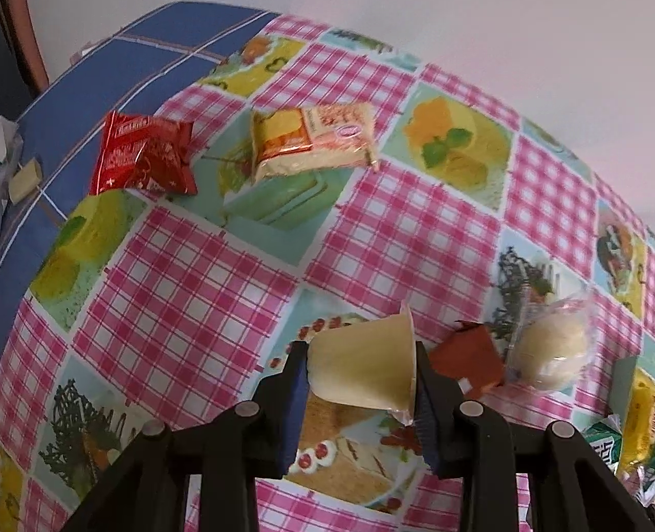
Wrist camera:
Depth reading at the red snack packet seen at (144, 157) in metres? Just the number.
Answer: 0.179
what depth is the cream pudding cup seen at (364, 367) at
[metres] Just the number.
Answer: 0.101
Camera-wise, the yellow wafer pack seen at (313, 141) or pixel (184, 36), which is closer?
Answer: yellow wafer pack seen at (313, 141)
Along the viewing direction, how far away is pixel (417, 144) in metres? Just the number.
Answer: 0.256
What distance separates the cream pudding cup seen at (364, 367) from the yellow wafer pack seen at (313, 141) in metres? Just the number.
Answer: 0.155
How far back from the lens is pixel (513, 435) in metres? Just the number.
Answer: 0.062
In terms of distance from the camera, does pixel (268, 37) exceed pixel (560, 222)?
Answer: yes
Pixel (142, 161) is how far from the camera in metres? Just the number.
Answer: 0.181
